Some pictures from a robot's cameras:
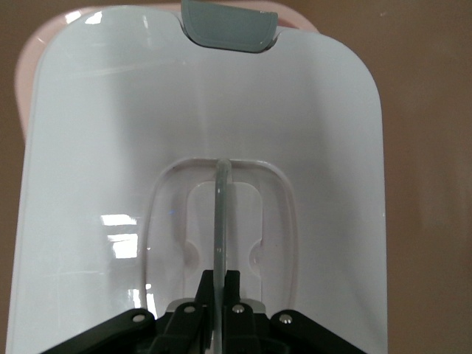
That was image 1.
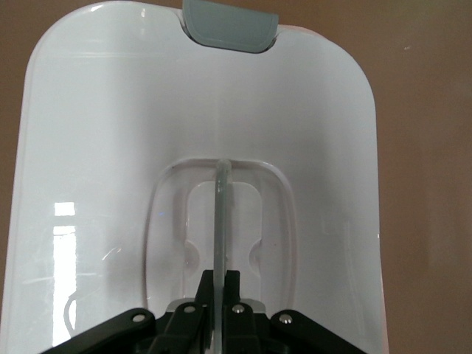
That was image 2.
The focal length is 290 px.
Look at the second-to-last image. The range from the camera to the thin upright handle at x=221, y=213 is 18.3 cm.
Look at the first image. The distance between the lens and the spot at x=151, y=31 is 17.8 cm.
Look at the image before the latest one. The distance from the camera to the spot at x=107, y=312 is 17.6 cm.
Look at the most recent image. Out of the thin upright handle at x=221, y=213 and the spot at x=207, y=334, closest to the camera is the spot at x=207, y=334.
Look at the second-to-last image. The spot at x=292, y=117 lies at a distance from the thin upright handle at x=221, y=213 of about 8.2 cm.
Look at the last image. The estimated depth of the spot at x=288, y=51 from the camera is 19.4 cm.
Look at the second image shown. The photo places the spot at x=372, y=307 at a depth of 18.6 cm.
